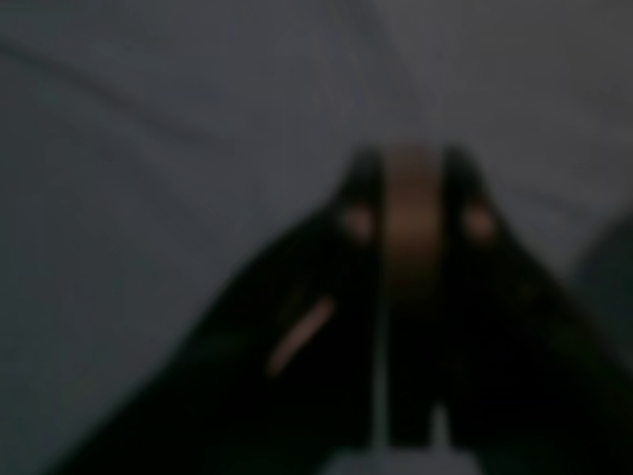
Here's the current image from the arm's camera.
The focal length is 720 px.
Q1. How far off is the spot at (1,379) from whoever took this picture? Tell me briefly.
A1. Approximately 162 millimeters.

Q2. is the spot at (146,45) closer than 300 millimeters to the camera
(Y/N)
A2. Y

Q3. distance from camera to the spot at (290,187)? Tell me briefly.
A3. The depth is 164 millimeters.

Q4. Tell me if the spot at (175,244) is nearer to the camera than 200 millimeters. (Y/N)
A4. Y

